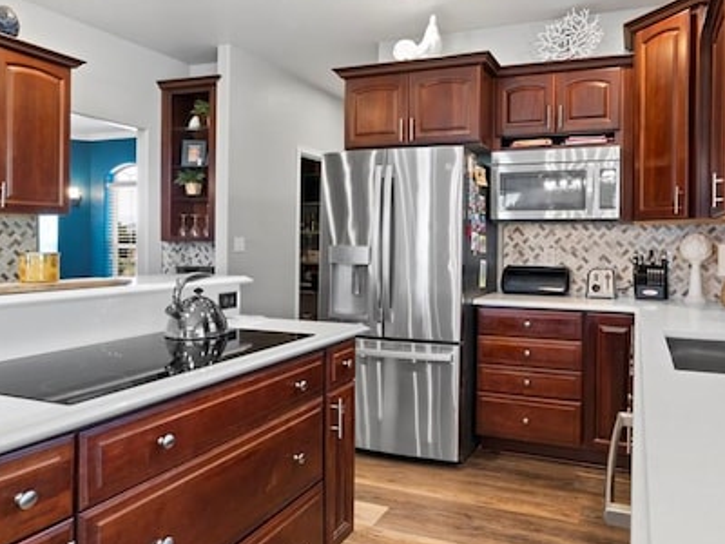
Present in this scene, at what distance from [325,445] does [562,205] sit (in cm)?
212

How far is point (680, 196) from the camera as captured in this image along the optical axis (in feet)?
9.05

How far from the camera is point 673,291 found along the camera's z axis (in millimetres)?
3417

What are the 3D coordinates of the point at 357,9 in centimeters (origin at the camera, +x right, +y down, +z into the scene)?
(-2, -171, 365)

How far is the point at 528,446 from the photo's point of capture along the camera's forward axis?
3.42m

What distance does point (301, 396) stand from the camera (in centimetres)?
197

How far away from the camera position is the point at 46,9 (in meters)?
3.89

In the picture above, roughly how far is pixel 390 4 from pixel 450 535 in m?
3.03

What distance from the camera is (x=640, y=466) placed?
86 cm

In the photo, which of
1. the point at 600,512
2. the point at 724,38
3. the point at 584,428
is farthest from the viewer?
the point at 584,428

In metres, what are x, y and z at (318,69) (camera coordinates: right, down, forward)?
(-0.38, -1.80, 5.05)

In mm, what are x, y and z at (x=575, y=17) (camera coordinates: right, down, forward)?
(1360, -1625, 3416)

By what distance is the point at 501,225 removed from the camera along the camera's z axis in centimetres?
388

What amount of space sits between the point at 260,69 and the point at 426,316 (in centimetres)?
273

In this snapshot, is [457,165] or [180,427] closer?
[180,427]

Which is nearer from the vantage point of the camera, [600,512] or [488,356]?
[600,512]

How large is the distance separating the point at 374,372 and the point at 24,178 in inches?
86.7

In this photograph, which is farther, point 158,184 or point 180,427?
point 158,184

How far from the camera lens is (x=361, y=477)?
128 inches

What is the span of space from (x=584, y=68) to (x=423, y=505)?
8.66ft

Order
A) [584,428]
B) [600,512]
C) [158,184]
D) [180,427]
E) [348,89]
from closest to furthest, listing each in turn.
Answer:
[180,427], [600,512], [584,428], [348,89], [158,184]

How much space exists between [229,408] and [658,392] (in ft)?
3.67

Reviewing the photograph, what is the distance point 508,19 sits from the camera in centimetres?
365
